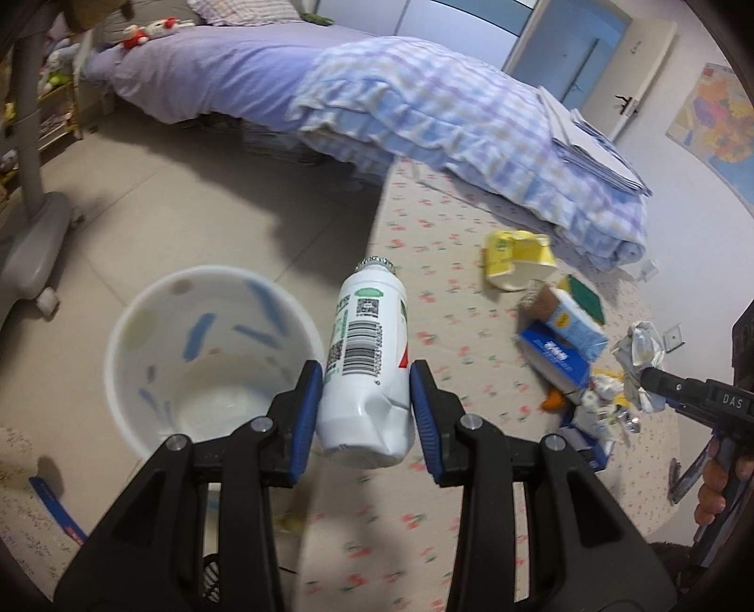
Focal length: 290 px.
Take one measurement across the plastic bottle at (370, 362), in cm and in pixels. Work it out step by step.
Real size: about 3.3 cm
Edges: (326, 365), (407, 360)
Size in the image = sqrt((407 - 326)^2 + (365 - 360)^2) = 81 px
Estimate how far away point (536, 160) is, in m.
0.36
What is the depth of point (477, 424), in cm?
7.5
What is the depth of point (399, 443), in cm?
9.5
